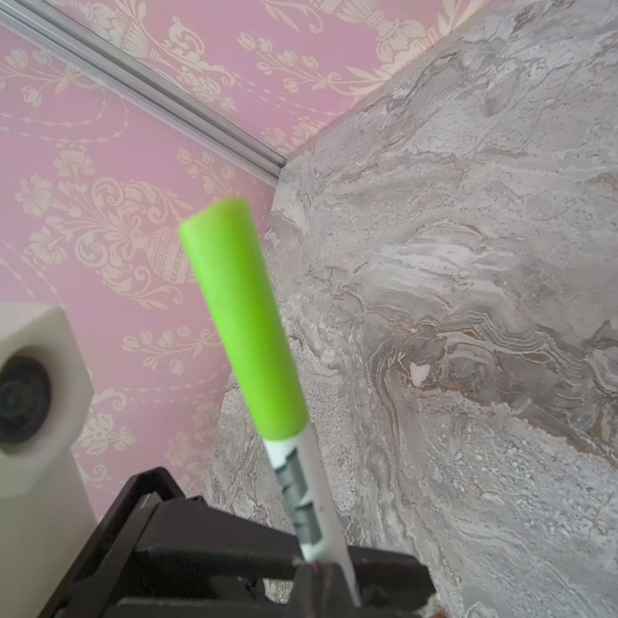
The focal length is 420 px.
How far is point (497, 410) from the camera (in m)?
0.270
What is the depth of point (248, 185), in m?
0.736
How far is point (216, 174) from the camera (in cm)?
70.2
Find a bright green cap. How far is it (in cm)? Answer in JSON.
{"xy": [218, 234], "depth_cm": 6.6}
